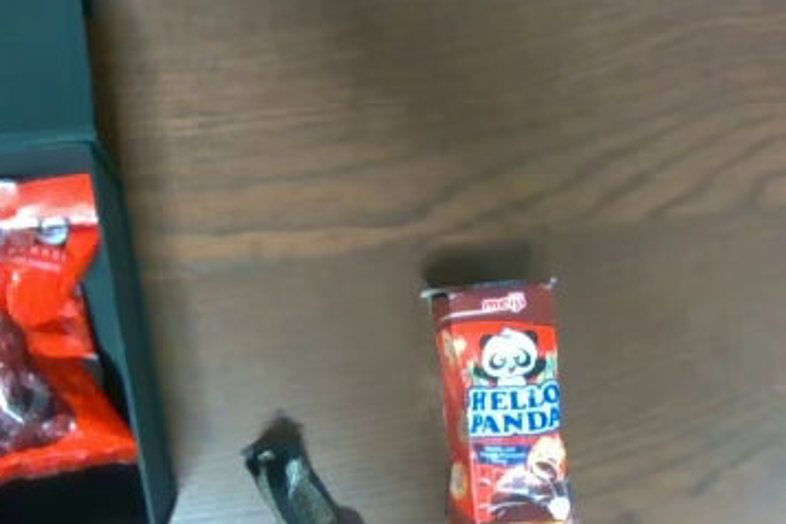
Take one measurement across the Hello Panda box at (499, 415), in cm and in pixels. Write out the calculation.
Actual size ~ 6.3 cm
Edges: (444, 421), (560, 410)
Apparent size = sqrt((560 - 444)**2 + (421 - 410)**2) = 117 px
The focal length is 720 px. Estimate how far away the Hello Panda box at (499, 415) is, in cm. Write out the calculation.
Distance from the camera = focal length * actual size / apparent size = 720 * 6.3 / 117 = 38.8 cm
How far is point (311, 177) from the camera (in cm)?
40.9
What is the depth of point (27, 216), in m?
0.333
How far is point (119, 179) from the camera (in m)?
0.377
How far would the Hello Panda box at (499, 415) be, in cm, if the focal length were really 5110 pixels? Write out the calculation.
Distance from the camera = focal length * actual size / apparent size = 5110 * 6.3 / 117 = 275.2 cm
